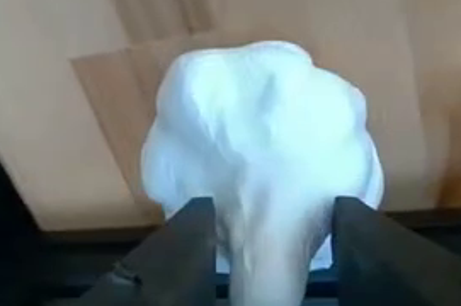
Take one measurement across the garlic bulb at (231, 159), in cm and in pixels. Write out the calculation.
True size ≈ 4.6 cm
Endpoints: (156, 102), (328, 233)
Apparent size = sqrt((328 - 156)^2 + (233 - 102)^2) = 216 px
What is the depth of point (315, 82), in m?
0.110
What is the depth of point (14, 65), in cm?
15.9
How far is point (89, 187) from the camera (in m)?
0.180
